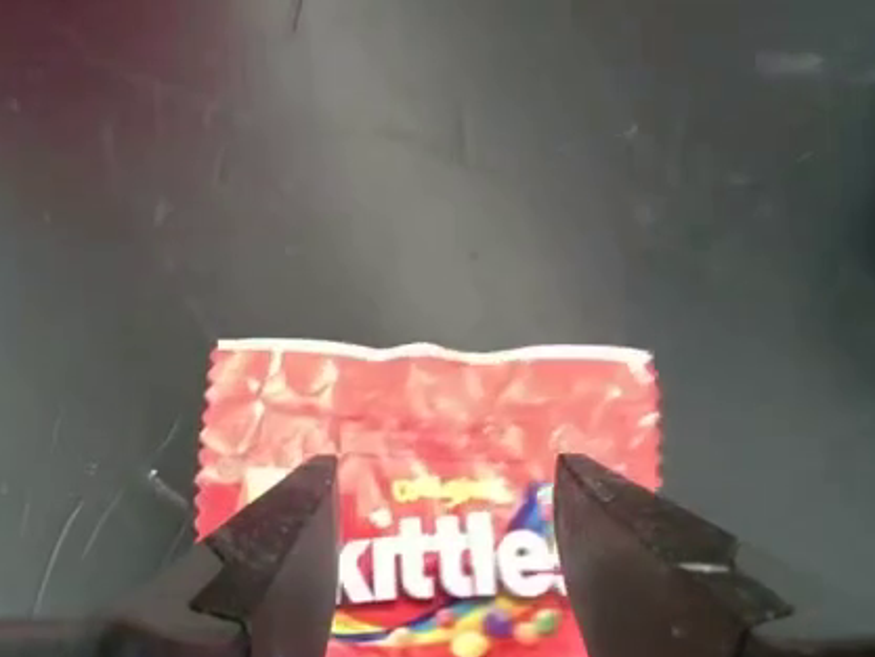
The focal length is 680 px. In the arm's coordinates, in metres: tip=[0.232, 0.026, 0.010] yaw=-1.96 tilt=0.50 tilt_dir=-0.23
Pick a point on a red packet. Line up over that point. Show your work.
Red packet: pixel (443, 422)
Spot straight below the gripper: (451, 486)
Offset right in the picture ≈ -0.002 m
Offset up in the picture ≈ 0.012 m
Picture right, in the arm's axes = (cos(yaw), sin(yaw)) = (cos(-1.96), sin(-1.96)) = (-0.379, -0.925)
Picture up, in the arm's axes = (-sin(yaw), cos(yaw)) = (0.925, -0.379)
Move = offset right × picture right + offset up × picture up = -0.002 × (-0.379, -0.925) + 0.012 × (0.925, -0.379) = (0.012, -0.003) m
New position = tip + move = (0.232, 0.026) + (0.012, -0.003) = (0.244, 0.023) m
Length of the move = √(0.012² + (-0.003)²) = 0.012 m
Lined up before the move (within 0.02 m)? 0.012 < 0.02, so yes
